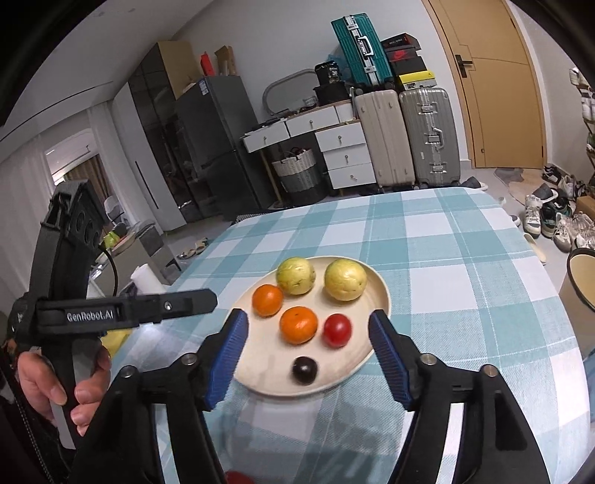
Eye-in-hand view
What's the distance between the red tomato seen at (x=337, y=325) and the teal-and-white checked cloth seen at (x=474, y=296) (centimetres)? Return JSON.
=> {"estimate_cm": 17.8}
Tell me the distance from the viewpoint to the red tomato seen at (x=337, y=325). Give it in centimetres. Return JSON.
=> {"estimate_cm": 22.3}
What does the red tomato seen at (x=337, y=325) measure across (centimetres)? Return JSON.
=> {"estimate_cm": 3.0}
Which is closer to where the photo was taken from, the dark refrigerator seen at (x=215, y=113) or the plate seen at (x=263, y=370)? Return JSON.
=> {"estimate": "plate"}
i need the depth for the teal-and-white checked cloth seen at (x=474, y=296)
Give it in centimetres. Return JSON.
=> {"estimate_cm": 22.6}
